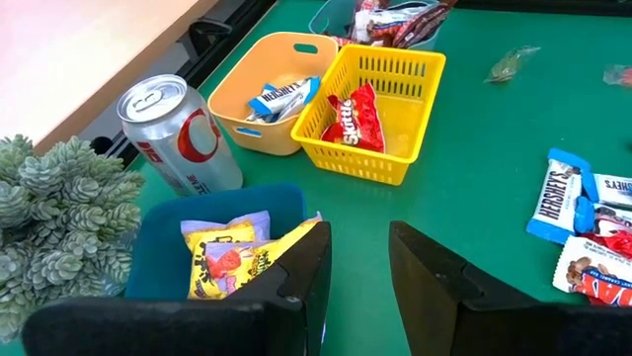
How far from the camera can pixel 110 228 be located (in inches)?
8.83

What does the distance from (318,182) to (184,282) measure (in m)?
0.152

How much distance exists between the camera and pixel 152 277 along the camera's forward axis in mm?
233

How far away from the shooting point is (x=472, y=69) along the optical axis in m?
0.395

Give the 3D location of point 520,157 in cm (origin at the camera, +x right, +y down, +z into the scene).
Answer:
(19.8, -2.3, 31.0)

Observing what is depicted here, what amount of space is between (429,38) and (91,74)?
1.548 ft

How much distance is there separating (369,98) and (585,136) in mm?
216

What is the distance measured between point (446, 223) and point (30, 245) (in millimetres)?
304

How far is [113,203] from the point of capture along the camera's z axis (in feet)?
0.765

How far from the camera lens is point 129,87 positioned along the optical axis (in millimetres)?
472

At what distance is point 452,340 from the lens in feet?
0.199

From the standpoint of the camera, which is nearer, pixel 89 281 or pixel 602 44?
pixel 89 281

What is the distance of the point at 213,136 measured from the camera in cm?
26.7

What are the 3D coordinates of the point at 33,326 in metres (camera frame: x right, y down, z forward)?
(-0.034, 0.017, 0.037)

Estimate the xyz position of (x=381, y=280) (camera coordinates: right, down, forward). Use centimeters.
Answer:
(5.1, 8.1, 26.0)

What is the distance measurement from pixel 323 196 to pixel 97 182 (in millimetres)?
186

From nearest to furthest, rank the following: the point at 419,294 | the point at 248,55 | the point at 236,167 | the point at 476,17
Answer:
the point at 419,294, the point at 236,167, the point at 248,55, the point at 476,17

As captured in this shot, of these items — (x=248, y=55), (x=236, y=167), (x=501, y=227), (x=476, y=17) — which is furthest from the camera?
(x=476, y=17)

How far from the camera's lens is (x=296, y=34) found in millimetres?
387

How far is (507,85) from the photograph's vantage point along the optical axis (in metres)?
0.371

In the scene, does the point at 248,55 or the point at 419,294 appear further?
the point at 248,55

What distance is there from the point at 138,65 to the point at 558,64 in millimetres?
573

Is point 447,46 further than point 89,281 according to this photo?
Yes
